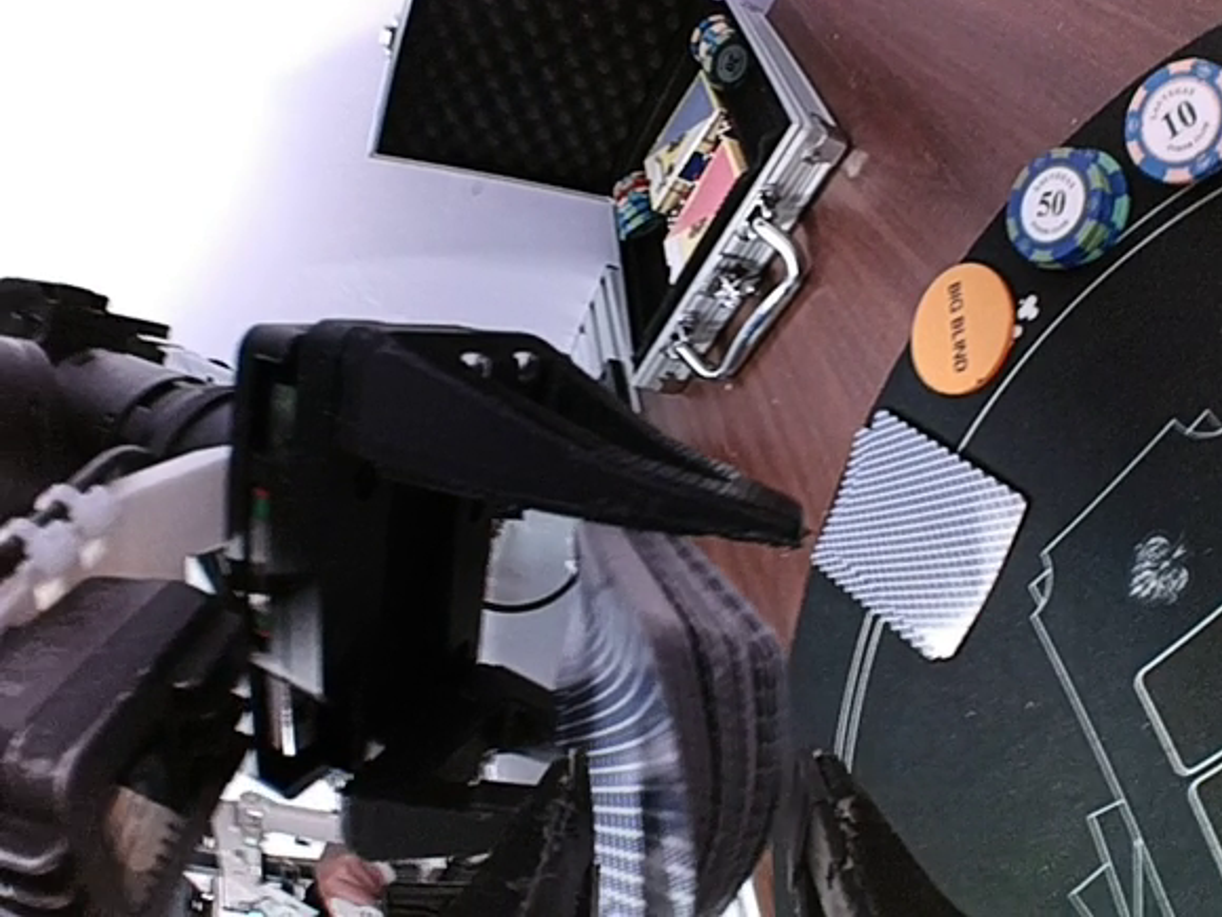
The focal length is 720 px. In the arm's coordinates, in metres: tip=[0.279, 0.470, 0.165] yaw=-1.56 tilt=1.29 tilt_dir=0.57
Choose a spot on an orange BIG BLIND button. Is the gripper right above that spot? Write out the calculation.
Orange BIG BLIND button: pixel (966, 310)
Going straight down, the gripper lands at: (696, 789)
Gap right in the image ≈ -0.029 m (measured parallel to the ground, though from here the point appears right of the landing spot)
Gap up in the image ≈ 0.153 m
Image right, in the arm's axes = (cos(yaw), sin(yaw)) = (cos(-1.56), sin(-1.56)) = (0.011, -1.000)
Image up, in the arm's axes = (-sin(yaw), cos(yaw)) = (1.000, 0.011)
Move = gap right × image right + gap up × image up = -0.029 × (0.011, -1.000) + 0.153 × (1.000, 0.011) = (0.153, 0.031) m
Goal = tip + move = (0.279, 0.470) + (0.153, 0.031) = (0.432, 0.501) m
Length of the move = √(0.153² + 0.031²) = 0.156 m
Lined up (within 0.02 m)? 0.156 ≥ 0.02, so no
